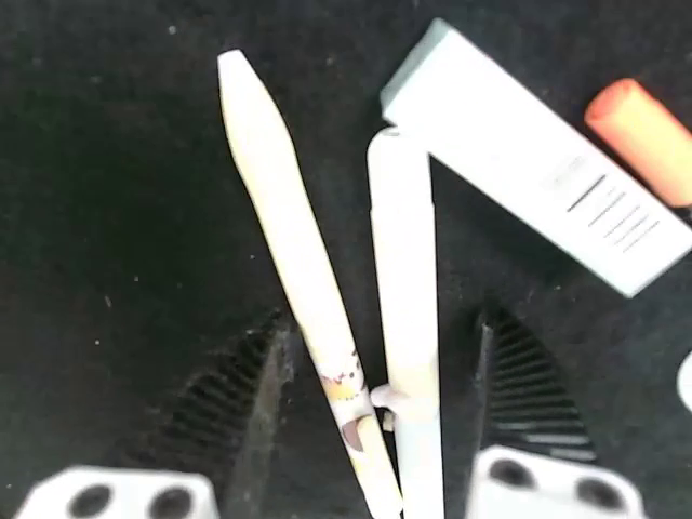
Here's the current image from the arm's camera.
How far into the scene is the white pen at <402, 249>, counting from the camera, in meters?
The depth is 0.101 meters.

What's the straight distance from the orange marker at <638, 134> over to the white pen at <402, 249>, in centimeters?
I get 4.7 centimeters.

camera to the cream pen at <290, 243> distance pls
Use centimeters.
Roughly 10.3 centimeters.

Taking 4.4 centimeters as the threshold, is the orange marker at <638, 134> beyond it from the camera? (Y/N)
Y

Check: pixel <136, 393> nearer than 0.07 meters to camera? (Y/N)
N

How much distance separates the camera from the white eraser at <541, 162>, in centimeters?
9.1 centimeters from the camera.

